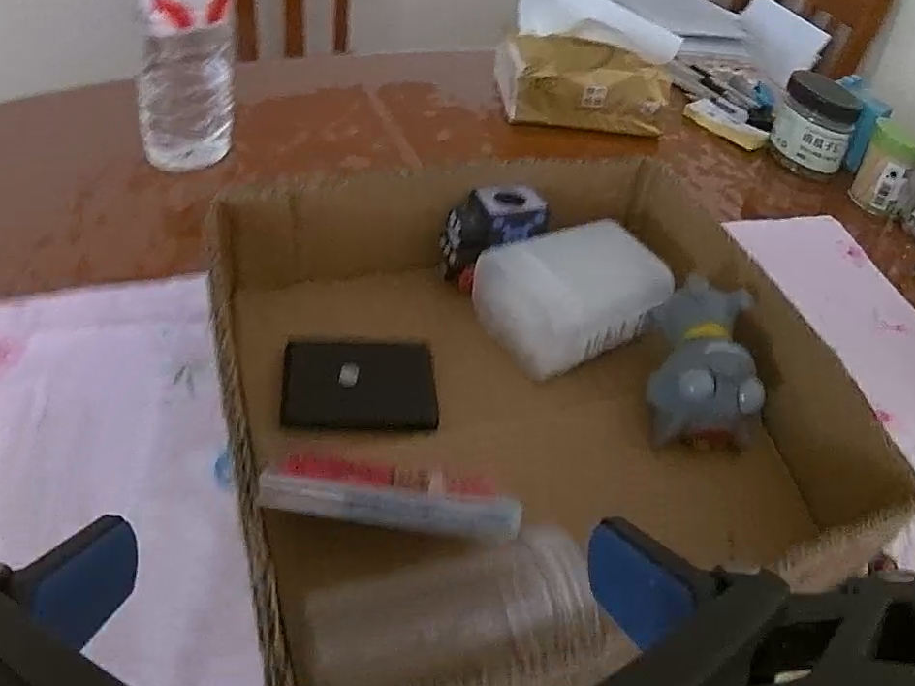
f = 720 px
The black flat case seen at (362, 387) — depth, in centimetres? About 31.1 centimetres
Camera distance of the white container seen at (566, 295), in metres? About 0.313 metres
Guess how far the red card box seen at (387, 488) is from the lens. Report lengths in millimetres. About 262 millimetres
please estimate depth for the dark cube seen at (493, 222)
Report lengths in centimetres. About 34.4 centimetres
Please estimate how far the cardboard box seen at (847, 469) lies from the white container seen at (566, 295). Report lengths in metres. About 0.150 metres
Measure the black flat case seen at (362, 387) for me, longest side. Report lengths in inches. About 2.6 inches
